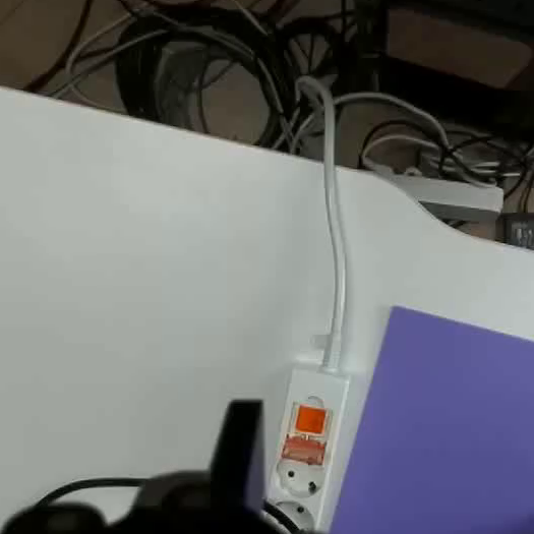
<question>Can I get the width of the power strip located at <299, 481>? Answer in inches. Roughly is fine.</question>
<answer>about 2 in</answer>
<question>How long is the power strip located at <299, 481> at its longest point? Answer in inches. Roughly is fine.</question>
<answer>about 5 in</answer>
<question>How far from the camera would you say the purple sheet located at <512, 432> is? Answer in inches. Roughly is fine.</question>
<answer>about 25 in</answer>
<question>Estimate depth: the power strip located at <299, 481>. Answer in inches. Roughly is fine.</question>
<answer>about 24 in</answer>
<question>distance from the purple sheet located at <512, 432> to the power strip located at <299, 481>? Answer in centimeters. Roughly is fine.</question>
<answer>about 18 cm</answer>
